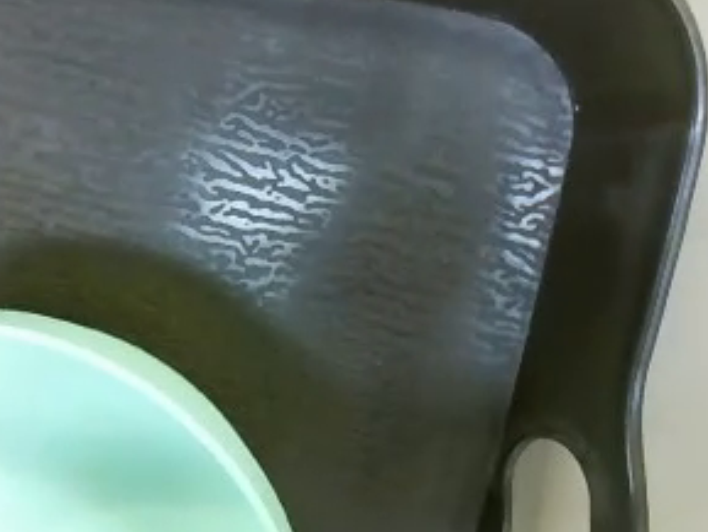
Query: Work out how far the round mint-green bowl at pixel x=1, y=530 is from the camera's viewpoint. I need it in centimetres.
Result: About 18.5 centimeters.
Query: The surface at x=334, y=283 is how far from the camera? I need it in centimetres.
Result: Maybe 18.8 centimeters.
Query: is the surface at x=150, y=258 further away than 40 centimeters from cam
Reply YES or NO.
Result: NO
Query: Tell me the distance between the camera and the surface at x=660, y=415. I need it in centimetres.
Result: Somewhere near 19.4 centimeters.
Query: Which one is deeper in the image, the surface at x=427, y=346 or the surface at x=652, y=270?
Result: That would be the surface at x=427, y=346.
